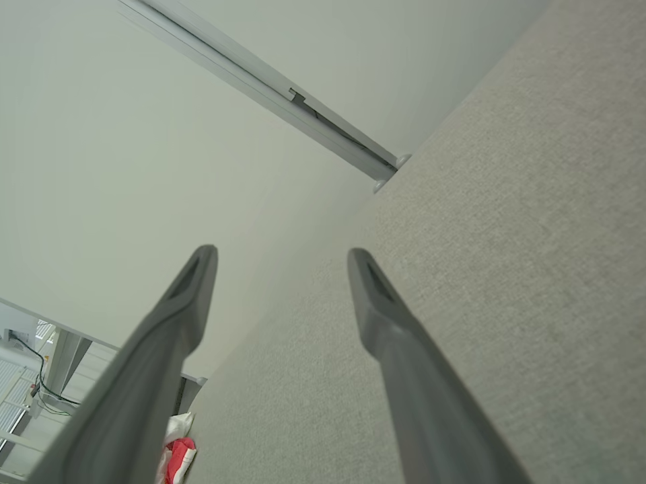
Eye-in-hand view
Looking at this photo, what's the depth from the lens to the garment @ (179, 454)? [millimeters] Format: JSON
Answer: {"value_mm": 482}
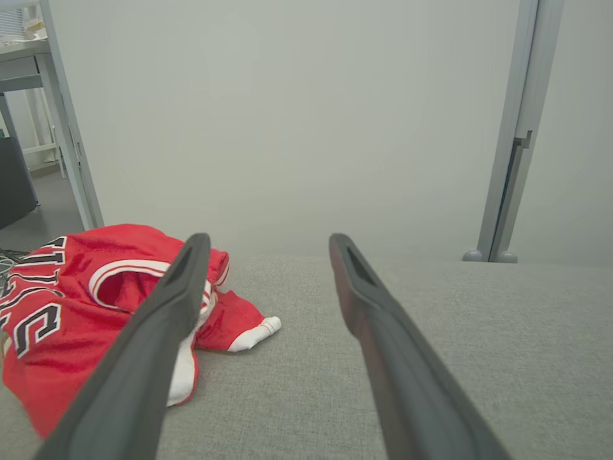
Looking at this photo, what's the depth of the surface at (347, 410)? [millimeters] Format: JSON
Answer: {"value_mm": 238}
